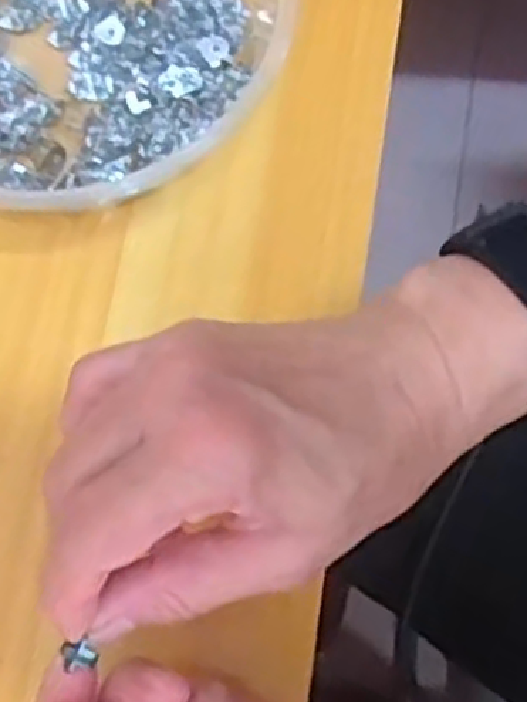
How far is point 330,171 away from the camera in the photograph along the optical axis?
0.38m

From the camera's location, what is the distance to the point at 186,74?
38.6 cm

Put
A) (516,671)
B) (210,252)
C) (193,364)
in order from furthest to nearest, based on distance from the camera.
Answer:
(516,671), (210,252), (193,364)

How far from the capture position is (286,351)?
0.27m

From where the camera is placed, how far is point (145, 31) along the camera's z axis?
1.296ft

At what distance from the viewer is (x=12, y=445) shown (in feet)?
1.16

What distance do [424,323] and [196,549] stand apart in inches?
3.55

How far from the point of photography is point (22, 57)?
40.3 centimetres

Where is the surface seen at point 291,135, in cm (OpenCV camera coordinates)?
(1.2, -8.7, 38.6)

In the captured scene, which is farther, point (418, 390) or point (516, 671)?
point (516, 671)

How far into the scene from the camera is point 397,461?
0.26 metres

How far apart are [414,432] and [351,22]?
0.699 feet

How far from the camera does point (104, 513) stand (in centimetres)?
24.1

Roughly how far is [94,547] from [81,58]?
0.24 meters

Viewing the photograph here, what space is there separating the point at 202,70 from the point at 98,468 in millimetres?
198

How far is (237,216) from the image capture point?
1.228 ft

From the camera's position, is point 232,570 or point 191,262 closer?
point 232,570

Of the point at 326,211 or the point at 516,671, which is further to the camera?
the point at 516,671

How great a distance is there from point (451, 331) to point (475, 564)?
0.665 feet

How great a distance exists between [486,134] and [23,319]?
26.12 inches

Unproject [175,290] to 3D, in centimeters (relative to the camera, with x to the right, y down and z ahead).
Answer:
(-3.4, -2.4, 37.1)

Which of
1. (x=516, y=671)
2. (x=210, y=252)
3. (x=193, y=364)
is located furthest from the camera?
(x=516, y=671)

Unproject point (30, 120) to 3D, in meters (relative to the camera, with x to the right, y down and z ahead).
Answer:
(-0.097, -0.096, 0.389)
